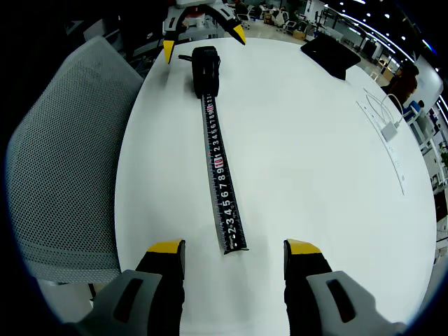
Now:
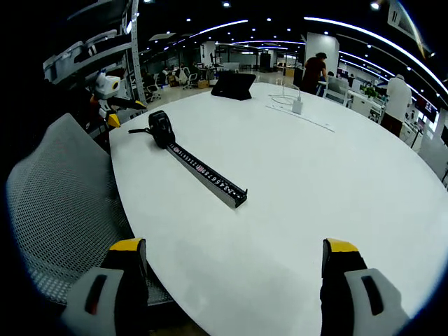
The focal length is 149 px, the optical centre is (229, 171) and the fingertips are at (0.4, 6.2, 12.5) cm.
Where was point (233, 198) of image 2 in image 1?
[226, 243]
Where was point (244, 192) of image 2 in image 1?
[245, 246]
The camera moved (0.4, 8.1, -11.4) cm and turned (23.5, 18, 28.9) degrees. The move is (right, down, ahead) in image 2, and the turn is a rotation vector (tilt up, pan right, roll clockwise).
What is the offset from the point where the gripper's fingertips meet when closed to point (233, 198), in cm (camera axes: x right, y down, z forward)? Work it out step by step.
Same point in image 1: (226, 243)
Lens distortion: small
With the camera's turn undone = (226, 243) rotated by (-23.5, -18, -28.9) degrees = (239, 346)
Disparity in y = 346 - 198 = 148 px
Pixels from centre = 346 - 171 = 175 px
Depth = (focal length * move down - pixels from centre * move ahead) / disparity = (149 * 8.1 - 175 * (-11.4)) / 148 = (1206.9 - (-1995)) / 148 = 3201.9 / 148 = 21.6 cm
Right of the camera = (x - centre x) * depth / focal length = (233 - 229) * 21.6 / 149 = 0.6 cm
Down from the camera = (y - centre y) * depth / focal length = (198 - 171) * 21.6 / 149 = 3.9 cm
Offset = (right, down, depth) - fingertips = (0.6, 3.9, 21.6) - (0.4, 6.2, 12.5) = (0.2, -2.3, 9.1) cm
Between the fingers? no
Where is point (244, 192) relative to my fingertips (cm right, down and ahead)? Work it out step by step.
Same point in image 1: (245, 246)
Lens distortion: small
With the camera's turn undone = (245, 246) rotated by (-23.5, -18, -28.9) degrees = (261, 329)
Disparity in y = 329 - 192 = 137 px
Pixels from centre = 329 - 171 = 158 px
Depth = (focal length * move down - pixels from centre * move ahead) / disparity = (149 * 8.1 - 158 * (-11.4)) / 137 = (1206.9 - (-1801.2)) / 137 = 3008.1 / 137 = 22.0 cm
Right of the camera = (x - centre x) * depth / focal length = (244 - 229) * 22.0 / 149 = 2.2 cm
Down from the camera = (y - centre y) * depth / focal length = (192 - 171) * 22.0 / 149 = 3.1 cm
Offset = (right, down, depth) - fingertips = (2.2, 3.1, 22.0) - (0.4, 6.2, 12.5) = (1.8, -3.1, 9.5) cm
Between the fingers? no
